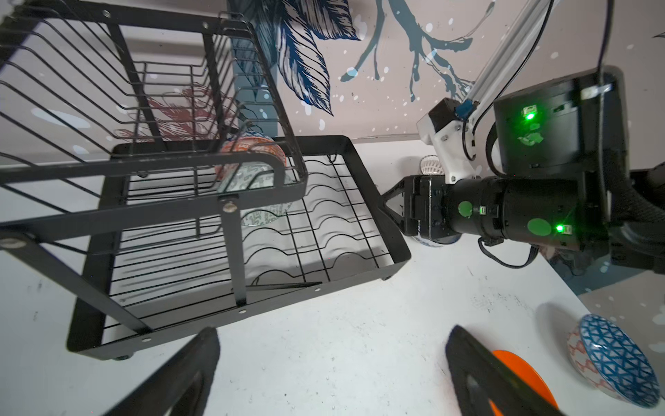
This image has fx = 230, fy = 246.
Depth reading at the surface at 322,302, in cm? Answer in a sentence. It's 36.3 centimeters away.
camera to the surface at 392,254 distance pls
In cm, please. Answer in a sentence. The depth is 41.2 centimeters.
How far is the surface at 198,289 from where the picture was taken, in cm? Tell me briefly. 33.2 centimeters.
